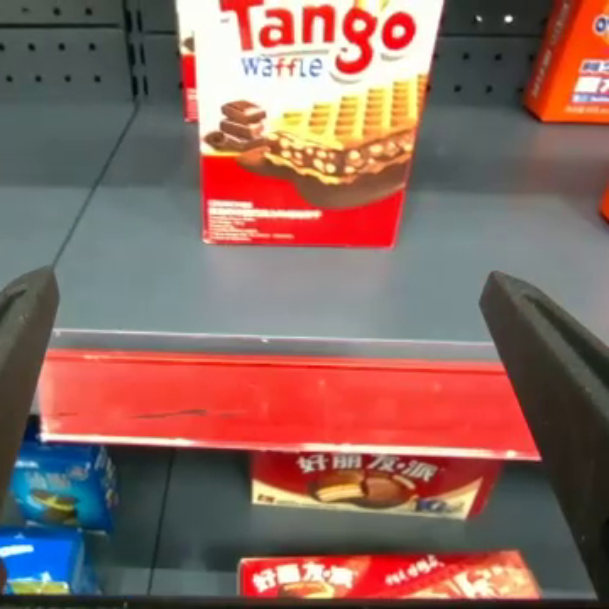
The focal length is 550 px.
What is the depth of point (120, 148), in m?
0.38
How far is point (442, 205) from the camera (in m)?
0.32
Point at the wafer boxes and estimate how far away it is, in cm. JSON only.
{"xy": [308, 117], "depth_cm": 23.8}
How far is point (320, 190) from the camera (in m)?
0.26
